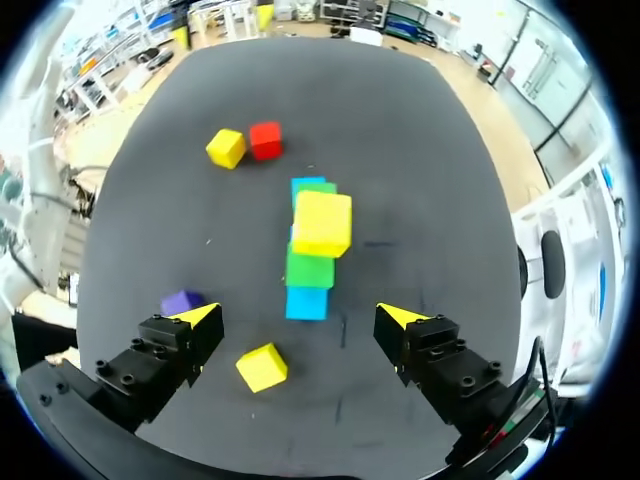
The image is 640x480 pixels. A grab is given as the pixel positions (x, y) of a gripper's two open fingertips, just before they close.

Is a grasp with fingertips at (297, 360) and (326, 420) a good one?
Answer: No

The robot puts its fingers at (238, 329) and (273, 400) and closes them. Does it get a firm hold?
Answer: Yes

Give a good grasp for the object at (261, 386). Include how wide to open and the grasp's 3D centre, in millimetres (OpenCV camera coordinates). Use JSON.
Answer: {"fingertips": [[240, 373], [291, 351]], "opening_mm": 53, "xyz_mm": [-36, 115, 158]}

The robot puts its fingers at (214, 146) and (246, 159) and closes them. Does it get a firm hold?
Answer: Yes

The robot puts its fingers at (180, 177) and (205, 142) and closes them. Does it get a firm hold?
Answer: No

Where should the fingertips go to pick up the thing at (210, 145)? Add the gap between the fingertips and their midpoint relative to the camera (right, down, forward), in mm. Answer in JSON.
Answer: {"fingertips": [[207, 158], [243, 161]], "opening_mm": 48, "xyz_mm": [-94, -84, 221]}

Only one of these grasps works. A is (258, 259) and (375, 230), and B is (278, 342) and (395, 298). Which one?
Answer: A

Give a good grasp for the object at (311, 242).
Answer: [[276, 246], [357, 249]]

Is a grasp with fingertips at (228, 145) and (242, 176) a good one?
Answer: No

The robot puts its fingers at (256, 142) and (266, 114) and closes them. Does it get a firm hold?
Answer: No

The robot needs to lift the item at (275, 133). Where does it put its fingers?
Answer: [[251, 165], [280, 129]]

